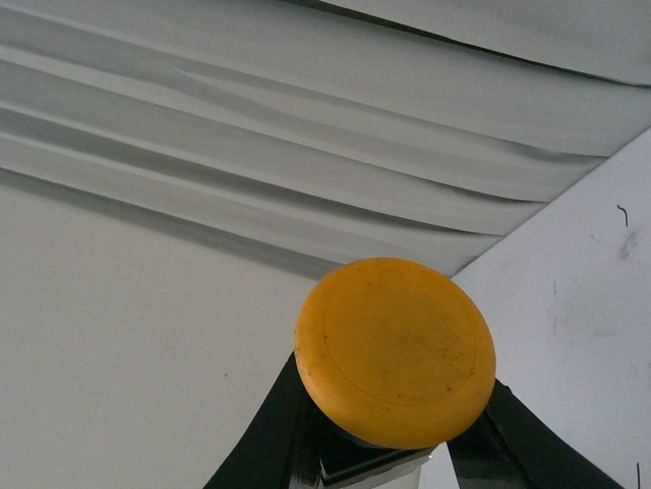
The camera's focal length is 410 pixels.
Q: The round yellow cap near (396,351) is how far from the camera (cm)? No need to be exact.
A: 7
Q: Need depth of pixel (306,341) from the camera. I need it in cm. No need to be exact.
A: 7
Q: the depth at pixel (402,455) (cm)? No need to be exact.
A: 8
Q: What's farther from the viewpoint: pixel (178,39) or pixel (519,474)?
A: pixel (178,39)
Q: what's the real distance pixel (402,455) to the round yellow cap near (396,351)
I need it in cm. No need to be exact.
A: 3
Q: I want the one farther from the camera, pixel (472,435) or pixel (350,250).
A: pixel (350,250)
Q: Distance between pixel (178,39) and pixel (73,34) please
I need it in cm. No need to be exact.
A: 13
